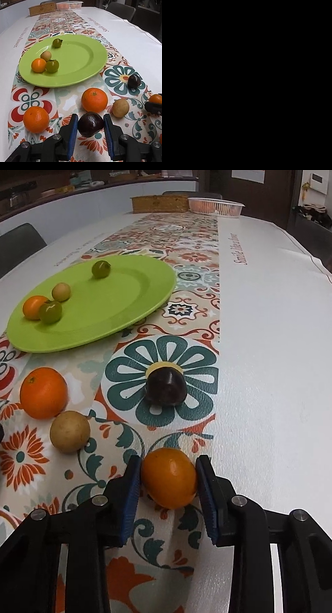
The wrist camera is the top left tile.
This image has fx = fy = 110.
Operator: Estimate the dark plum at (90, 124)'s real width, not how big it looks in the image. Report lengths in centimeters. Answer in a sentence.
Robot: The dark plum at (90, 124) measures 2.9 centimeters across.
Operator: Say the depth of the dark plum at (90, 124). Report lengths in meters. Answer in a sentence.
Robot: Relative to the camera, the dark plum at (90, 124) sits at a depth of 0.104 meters.
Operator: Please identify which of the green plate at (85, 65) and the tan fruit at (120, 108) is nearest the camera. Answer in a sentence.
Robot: In the comparison between the green plate at (85, 65) and the tan fruit at (120, 108), the closer to the camera is the tan fruit.
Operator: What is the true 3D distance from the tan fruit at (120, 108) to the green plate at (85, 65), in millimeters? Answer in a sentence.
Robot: The tan fruit at (120, 108) and the green plate at (85, 65) sit about 129 millimeters from each other.
